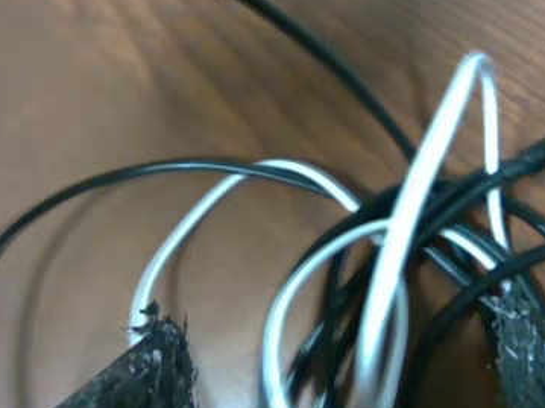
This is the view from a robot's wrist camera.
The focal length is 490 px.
the point at (76, 282) distance from viewpoint	19 centimetres.
the point at (149, 241) depth estimate	19 centimetres.
the point at (349, 147) z distance from camera	18 centimetres.
the point at (134, 46) distance from viewpoint	23 centimetres.
the point at (233, 338) depth value	17 centimetres.
distance the point at (149, 241) to the point at (134, 46)	10 centimetres.
est. distance the point at (201, 334) to the point at (310, 305)	4 centimetres.
range to the point at (201, 334)	17 centimetres.
